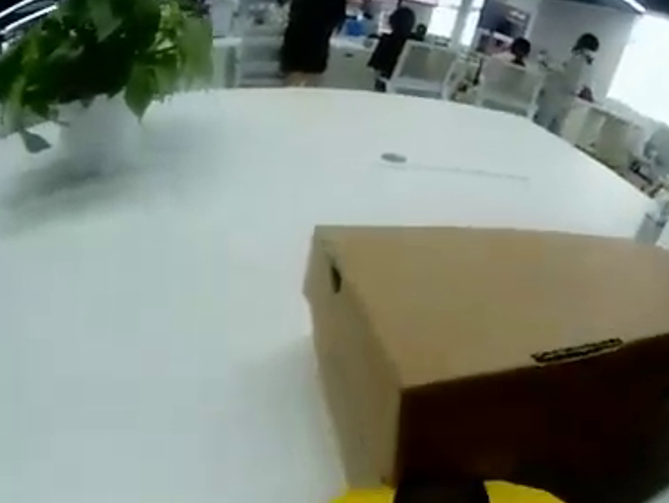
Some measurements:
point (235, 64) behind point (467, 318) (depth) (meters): 2.70
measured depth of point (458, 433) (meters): 0.09
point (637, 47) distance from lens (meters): 3.46
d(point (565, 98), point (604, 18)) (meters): 2.79
